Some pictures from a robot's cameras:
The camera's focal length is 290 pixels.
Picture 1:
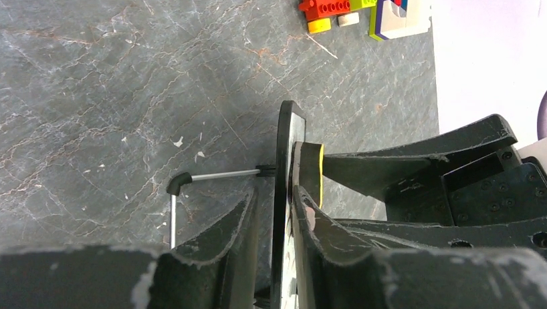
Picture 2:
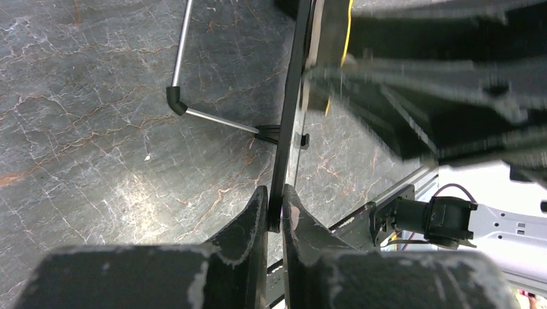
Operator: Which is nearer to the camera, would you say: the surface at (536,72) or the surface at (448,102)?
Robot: the surface at (536,72)
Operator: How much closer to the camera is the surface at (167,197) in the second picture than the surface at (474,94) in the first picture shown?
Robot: 37.1 centimetres
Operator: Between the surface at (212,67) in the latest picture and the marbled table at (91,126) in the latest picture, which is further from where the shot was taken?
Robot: the surface at (212,67) in the latest picture
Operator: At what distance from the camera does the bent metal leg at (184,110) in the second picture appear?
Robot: approx. 25.7 centimetres
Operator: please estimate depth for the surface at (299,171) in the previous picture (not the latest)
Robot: approx. 15.4 centimetres
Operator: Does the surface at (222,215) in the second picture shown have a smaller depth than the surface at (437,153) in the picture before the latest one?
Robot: no
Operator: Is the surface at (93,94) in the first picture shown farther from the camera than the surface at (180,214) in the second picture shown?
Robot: no
